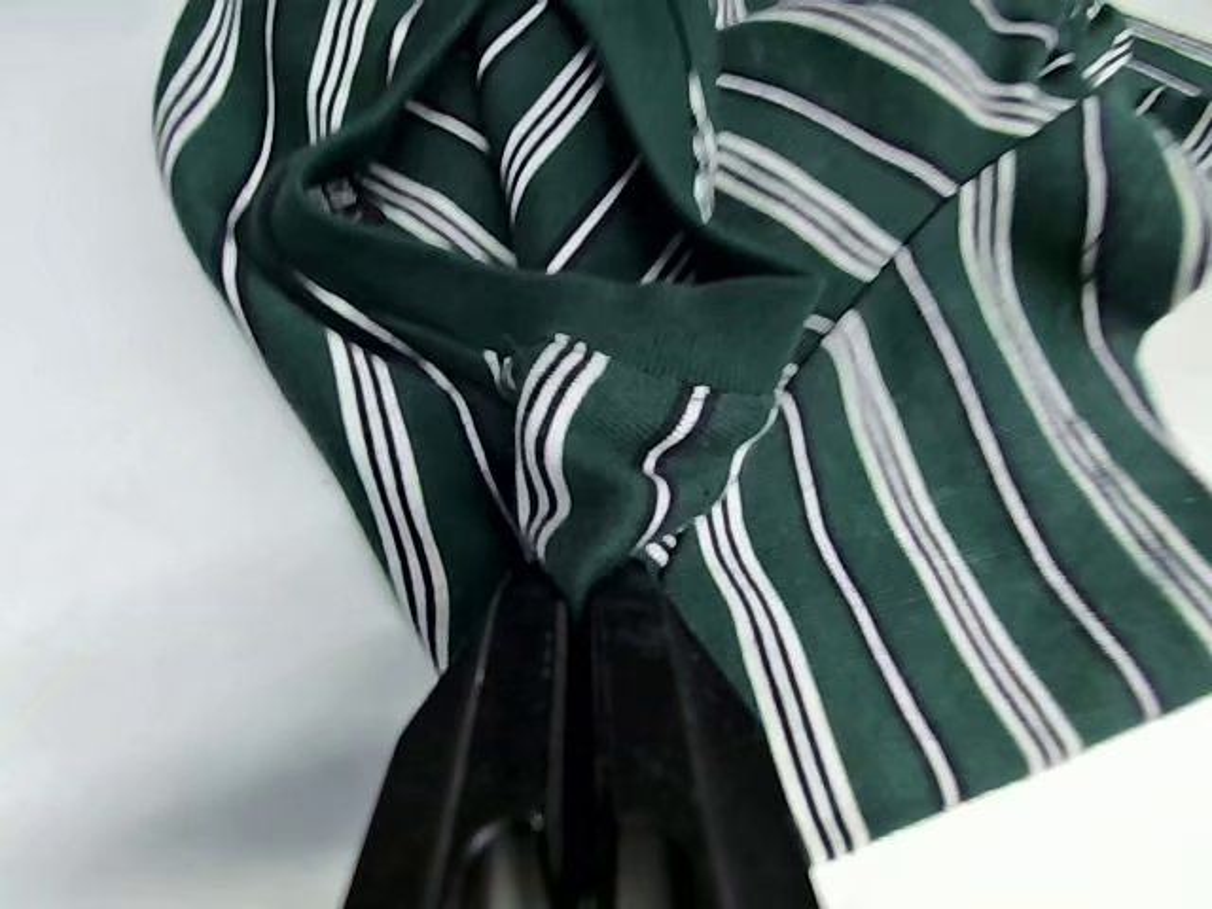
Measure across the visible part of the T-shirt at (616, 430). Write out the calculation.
True size ≈ 17.9 cm
Endpoints: (311, 430), (1165, 430)
Size in pixels = 1165 - 311 = 854 px
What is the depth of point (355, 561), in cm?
11.6
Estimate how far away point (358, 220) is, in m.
0.123
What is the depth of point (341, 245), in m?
0.113
